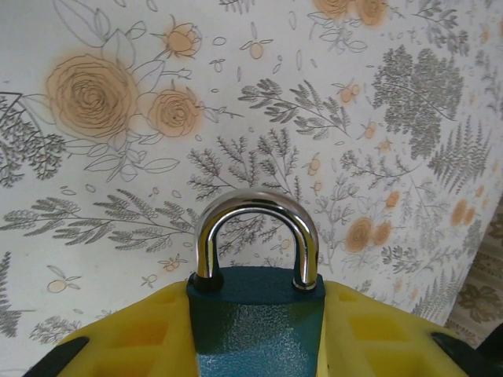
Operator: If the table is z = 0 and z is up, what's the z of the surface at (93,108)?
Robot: 0.000 metres
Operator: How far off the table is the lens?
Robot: 0.175 metres
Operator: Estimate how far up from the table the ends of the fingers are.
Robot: 0.111 metres
